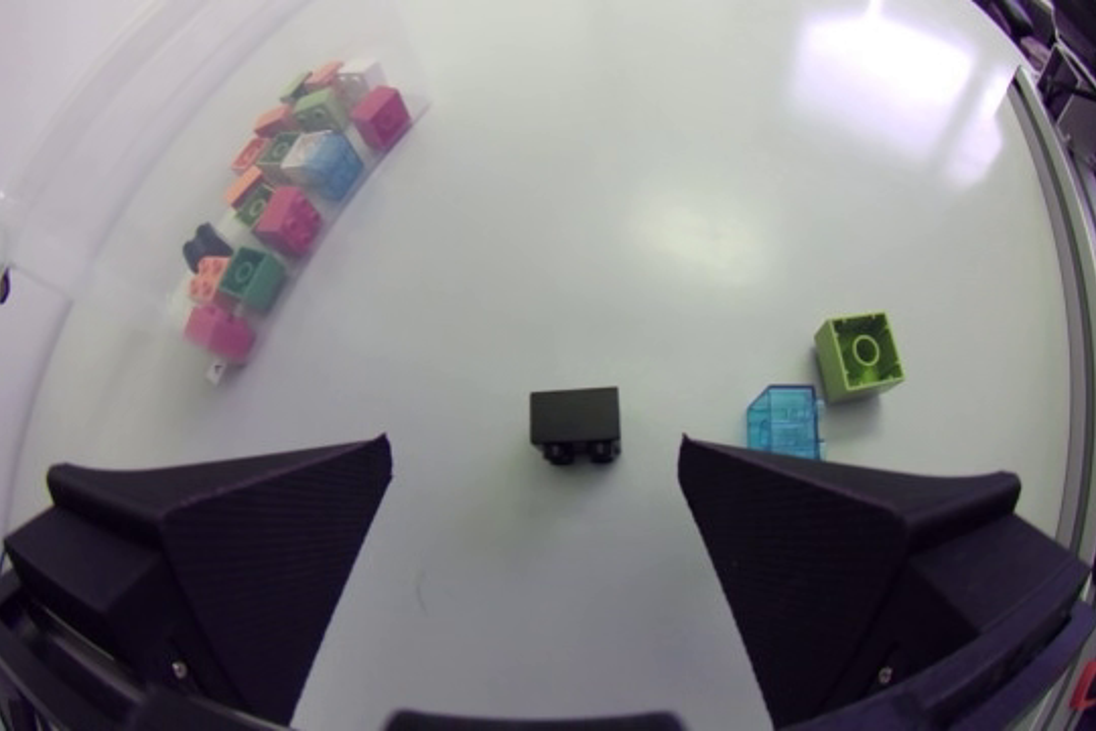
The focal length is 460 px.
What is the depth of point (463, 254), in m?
0.23
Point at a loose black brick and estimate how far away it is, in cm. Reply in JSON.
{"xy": [577, 423], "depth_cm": 15.6}
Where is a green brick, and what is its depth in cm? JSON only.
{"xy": [857, 354], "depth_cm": 16.0}
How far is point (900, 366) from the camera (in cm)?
14.4
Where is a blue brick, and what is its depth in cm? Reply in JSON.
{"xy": [784, 423], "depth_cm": 14.2}
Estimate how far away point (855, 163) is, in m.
0.21
